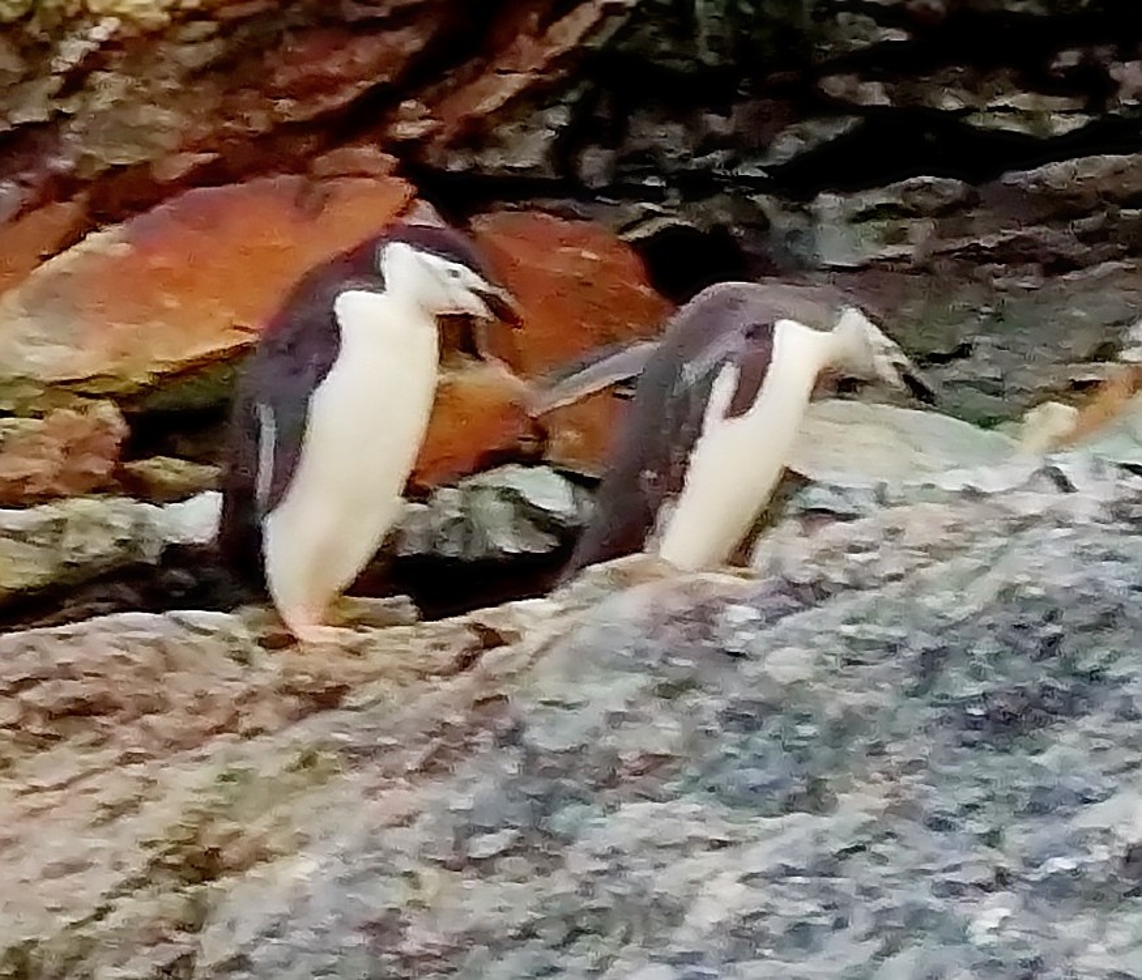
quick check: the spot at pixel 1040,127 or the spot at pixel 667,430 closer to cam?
the spot at pixel 667,430

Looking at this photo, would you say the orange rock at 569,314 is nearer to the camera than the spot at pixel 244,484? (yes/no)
no

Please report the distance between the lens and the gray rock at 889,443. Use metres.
3.46 m

